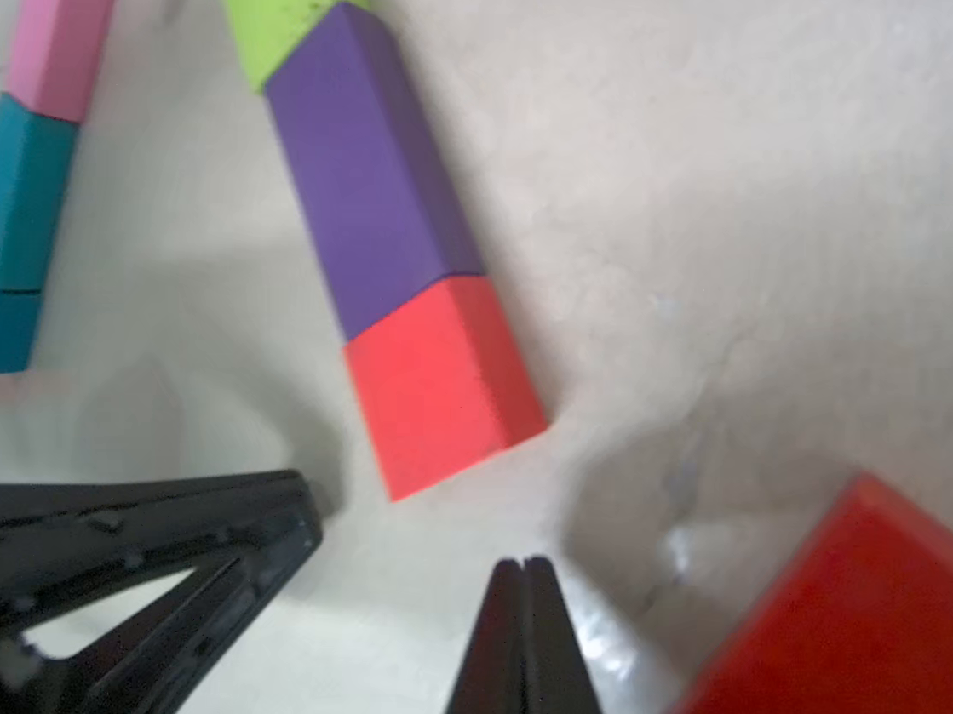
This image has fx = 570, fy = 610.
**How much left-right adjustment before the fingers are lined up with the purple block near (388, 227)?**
My estimate is 2.5 centimeters to the left.

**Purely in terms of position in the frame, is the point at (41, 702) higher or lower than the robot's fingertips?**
The point at (41, 702) is lower in the frame.

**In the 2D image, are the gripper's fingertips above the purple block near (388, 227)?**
No.

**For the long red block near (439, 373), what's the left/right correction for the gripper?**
1.5 centimeters to the left, roughly.

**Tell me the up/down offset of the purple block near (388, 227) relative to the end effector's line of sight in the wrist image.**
That's 4.9 centimeters up, gripper frame.

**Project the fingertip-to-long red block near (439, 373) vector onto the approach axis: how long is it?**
The long red block near (439, 373): 1.7 centimeters.

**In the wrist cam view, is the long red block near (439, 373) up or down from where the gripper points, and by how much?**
Go 3.1 centimeters up.

